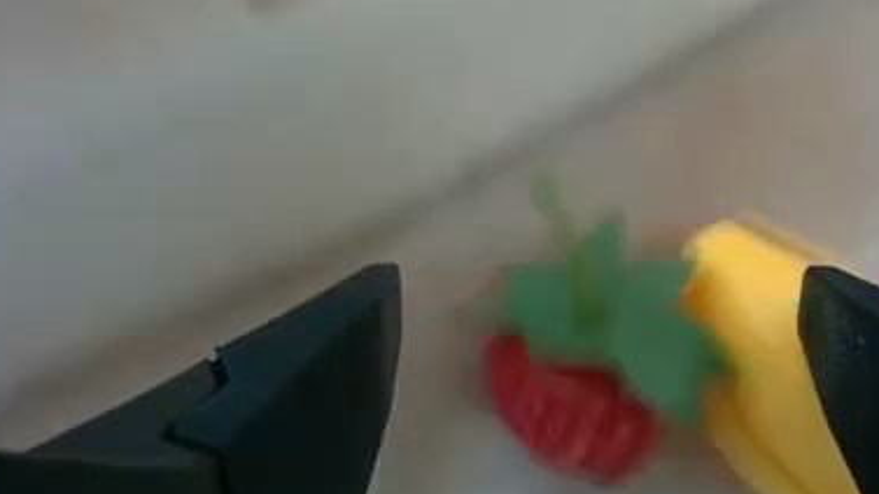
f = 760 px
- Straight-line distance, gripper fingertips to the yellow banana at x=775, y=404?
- About 0.032 m.
